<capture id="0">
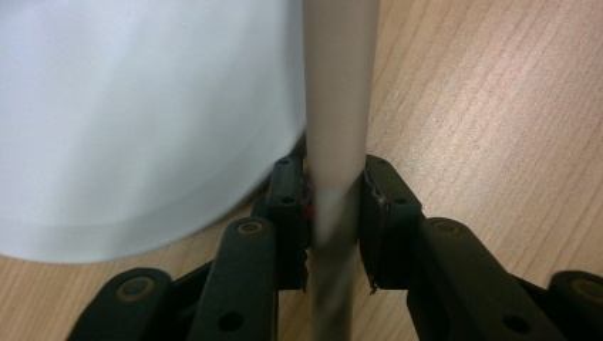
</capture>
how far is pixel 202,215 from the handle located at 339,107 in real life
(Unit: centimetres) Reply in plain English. Roughly 6.1cm in a straight line.
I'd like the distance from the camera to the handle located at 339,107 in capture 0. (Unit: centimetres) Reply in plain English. It's about 7.4cm away.
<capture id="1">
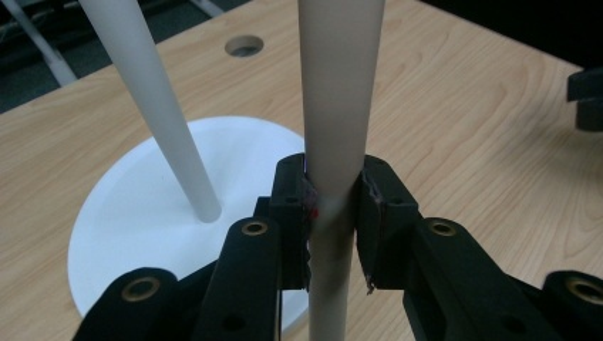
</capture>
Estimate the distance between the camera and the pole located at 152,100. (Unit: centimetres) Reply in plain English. Its depth is about 15.0cm.
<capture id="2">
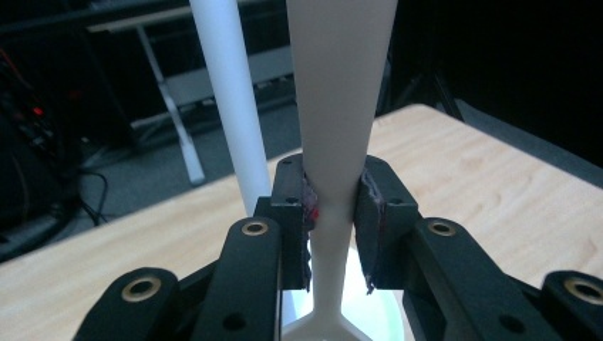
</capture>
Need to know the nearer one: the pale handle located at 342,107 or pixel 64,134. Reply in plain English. Pretty sure it's the pale handle located at 342,107.
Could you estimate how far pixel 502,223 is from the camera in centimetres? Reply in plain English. The camera is 36.3cm from pixel 502,223.
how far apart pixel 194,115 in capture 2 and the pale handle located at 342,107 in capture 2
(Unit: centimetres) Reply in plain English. About 208.7cm, straight-line.
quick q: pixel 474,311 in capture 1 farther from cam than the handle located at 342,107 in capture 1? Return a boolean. False
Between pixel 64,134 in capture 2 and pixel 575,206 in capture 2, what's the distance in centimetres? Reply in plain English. My estimate is 200.0cm.
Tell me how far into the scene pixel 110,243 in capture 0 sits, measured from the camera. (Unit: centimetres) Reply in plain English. It's about 10.9cm away.
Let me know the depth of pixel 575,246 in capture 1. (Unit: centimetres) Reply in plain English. Estimated at 23.3cm.
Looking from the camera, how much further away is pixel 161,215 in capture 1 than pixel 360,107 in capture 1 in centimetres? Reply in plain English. It's 16.9cm farther away.
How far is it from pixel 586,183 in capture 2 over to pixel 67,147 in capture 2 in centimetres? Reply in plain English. roughly 197.7cm
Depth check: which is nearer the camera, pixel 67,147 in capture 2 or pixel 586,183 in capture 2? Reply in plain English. Pixel 586,183 in capture 2.
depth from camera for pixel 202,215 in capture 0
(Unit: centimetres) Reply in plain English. The camera is 10.5cm from pixel 202,215 in capture 0.
